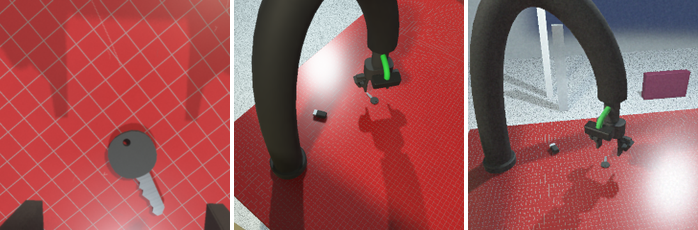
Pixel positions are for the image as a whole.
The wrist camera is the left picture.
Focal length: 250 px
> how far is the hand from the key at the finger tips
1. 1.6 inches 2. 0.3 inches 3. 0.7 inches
1.
